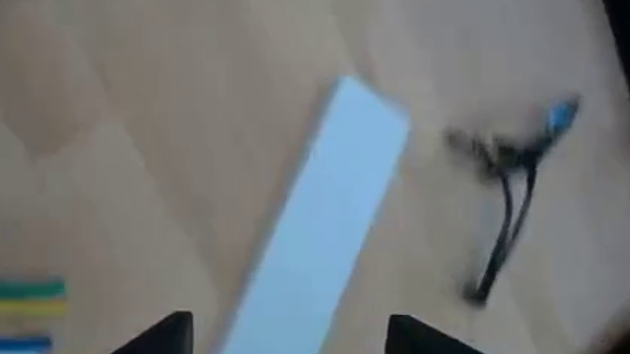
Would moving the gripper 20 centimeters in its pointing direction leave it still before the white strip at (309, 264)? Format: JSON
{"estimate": false}
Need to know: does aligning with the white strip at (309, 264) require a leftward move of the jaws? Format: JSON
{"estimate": false}
